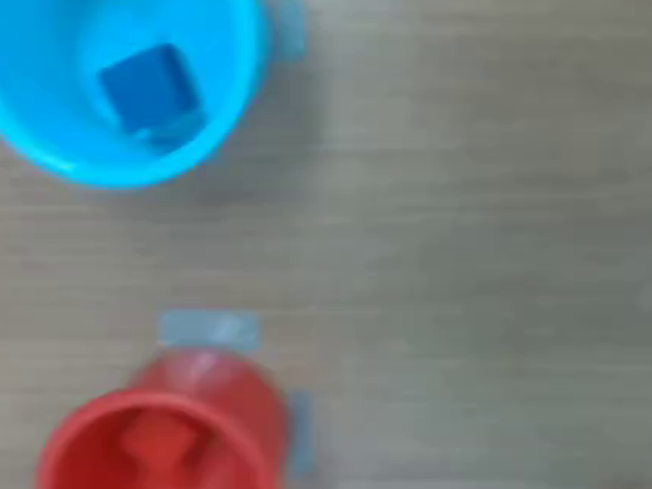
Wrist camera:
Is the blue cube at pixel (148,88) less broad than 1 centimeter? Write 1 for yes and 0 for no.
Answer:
0
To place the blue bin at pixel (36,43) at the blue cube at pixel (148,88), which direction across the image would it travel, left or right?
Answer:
right
